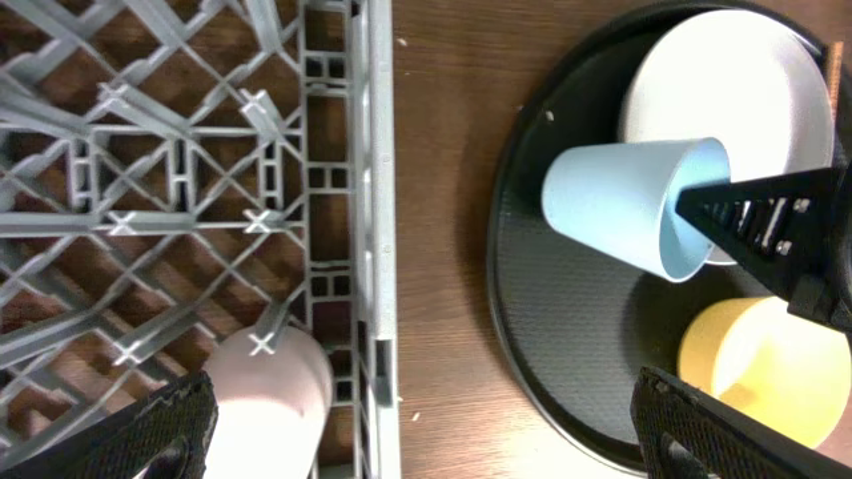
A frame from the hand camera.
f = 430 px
Which horizontal side of the light-blue cup does the robot's hand occupy in the photo?
Answer:
left
Is the grey rack seen at (84, 208) down or up from the round tray seen at (593, 318), going by the image?
Answer:
up
Which horizontal direction in the frame leads the light-blue cup to the round yellow bowl seen at (762, 358)?
Answer:
right
To close up the space between the gripper and the round tray seen at (593, 318), which way should the gripper move sideways?
Answer:
right
Going sideways, which direction moves the gripper toward the grey rack seen at (84, 208): right or left?
Answer:
left
With the round yellow bowl seen at (762, 358) as the destination, does the grey rack seen at (84, 208) travel closer to the camera or farther from the camera?
Answer:
farther
The direction from the grey rack seen at (84, 208) to the round yellow bowl seen at (762, 358) in the image: down or up?
Answer:
down
Is 9 cm forward too short, in the sense that the gripper's fingertips would stop short of the light-blue cup? Write 1 for yes and 0 for no.
Answer:
1
